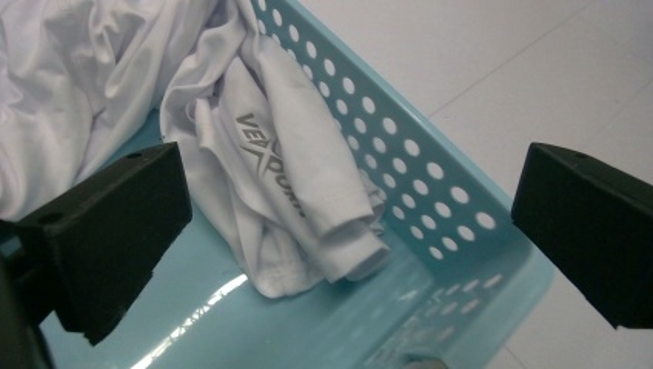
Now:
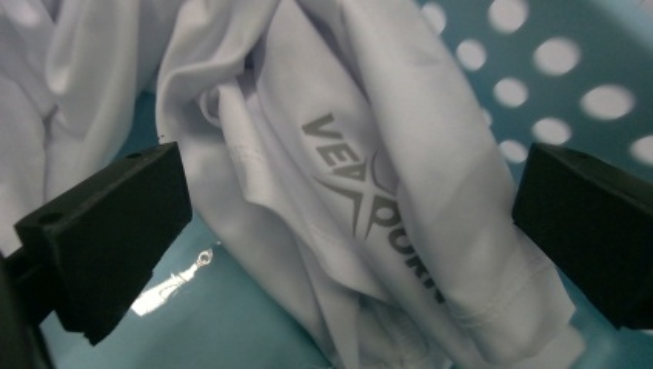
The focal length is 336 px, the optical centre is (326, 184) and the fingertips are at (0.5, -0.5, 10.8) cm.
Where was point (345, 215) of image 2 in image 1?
[253, 165]
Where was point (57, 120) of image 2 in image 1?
[101, 117]
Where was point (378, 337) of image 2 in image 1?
[271, 248]
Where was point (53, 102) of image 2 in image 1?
[103, 105]
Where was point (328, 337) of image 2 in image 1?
[240, 247]
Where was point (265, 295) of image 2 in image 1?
[207, 226]
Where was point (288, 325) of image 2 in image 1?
[220, 243]
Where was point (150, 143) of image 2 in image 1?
[152, 142]
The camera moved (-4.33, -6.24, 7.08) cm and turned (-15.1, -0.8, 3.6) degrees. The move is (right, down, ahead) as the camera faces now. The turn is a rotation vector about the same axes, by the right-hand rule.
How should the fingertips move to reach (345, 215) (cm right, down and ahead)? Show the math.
Match in image 1: (253, 165)
Lens distortion: small
With the camera's turn undone = (253, 165) rotated by (15.1, 0.8, -3.6) degrees = (250, 78)
Parallax in y = 78 − 215 = -137 px
Pixels from centre = 78 − 184 = -106 px
Depth = (focal length × move down − pixels from centre × move ahead) / parallax = (336 × (-6.24) − (-106) × 7.08) / (-137) = (-2096.64 − (-750.48)) / (-137) = -1346.16 / (-137) = 9.8 cm
Right of the camera = (x − centre x) × depth / focal length = (345 − 326) × 9.8 / 336 = 0.6 cm
Down from the camera = (y − centre y) × depth / focal length = (215 − 184) × 9.8 / 336 = 0.9 cm
Offset = (right, down, depth) − fingertips = (0.6, 0.9, 9.8) − (0.5, -0.5, 10.8) = (0.1, 1.4, -1.0) cm
Between the fingers? maybe
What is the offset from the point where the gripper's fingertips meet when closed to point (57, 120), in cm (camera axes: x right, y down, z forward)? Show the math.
Match in image 1: (101, 117)
Lens distortion: small
With the camera's turn undone = (101, 117) rotated by (15.1, 0.8, -3.6) degrees = (82, 35)
Parallax in y = 35 − 120 = -85 px
Pixels from centre = 35 − 184 = -149 px
Depth = (focal length × move down − pixels from centre × move ahead) / parallax = (336 × (-6.24) − (-149) × 7.08) / (-85) = (-2096.64 − (-1054.92)) / (-85) = -1041.72 / (-85) = 12.3 cm
Right of the camera ≈ -10.0 cm
Down from the camera ≈ -2.4 cm
Offset = (right, down, depth) − fingertips = (-10.0, -2.4, 12.3) − (0.5, -0.5, 10.8) = (-10.5, -1.9, 1.5) cm
Between the fingers? no
